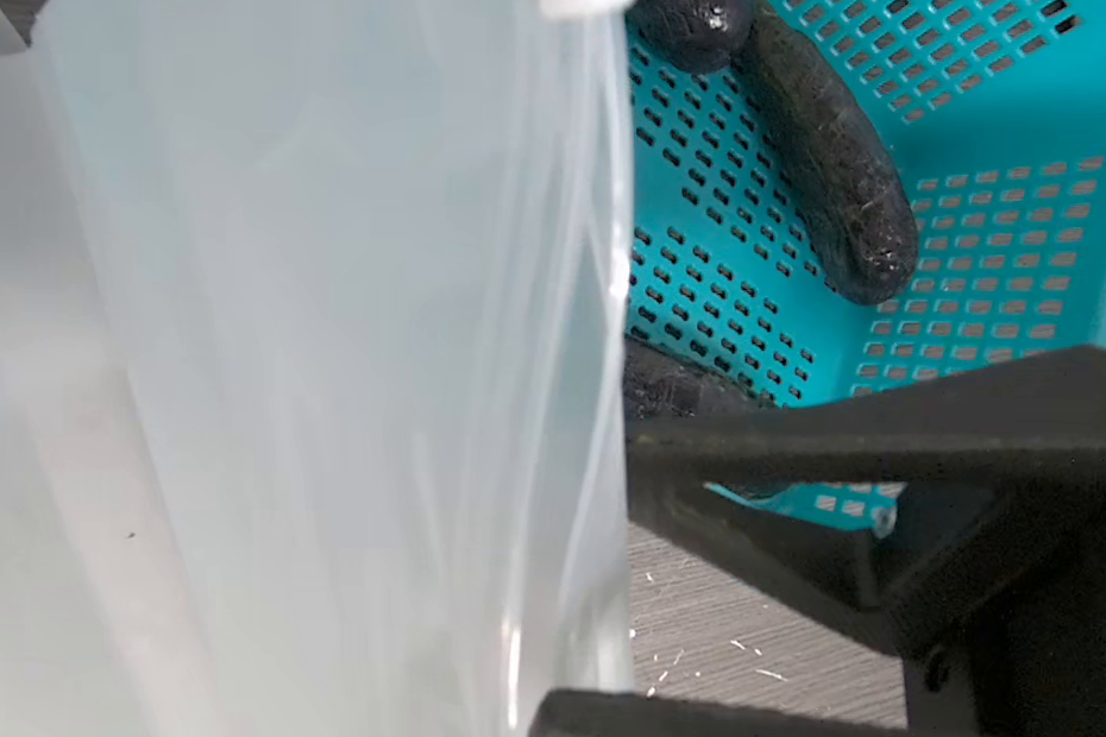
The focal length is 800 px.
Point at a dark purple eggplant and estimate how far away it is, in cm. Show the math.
Pixel: (834, 156)
Edge pixels: (773, 12), (890, 296)
Apparent span = √((890 - 773)² + (296 - 12)²) = 307 px
Physical span ≈ 12.5 cm
Distance from the camera = focal length · physical span / apparent span = 800 · 12.5 / 307 = 32.6 cm
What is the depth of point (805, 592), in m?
0.147
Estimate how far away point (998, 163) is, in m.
0.362
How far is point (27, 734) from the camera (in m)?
0.244
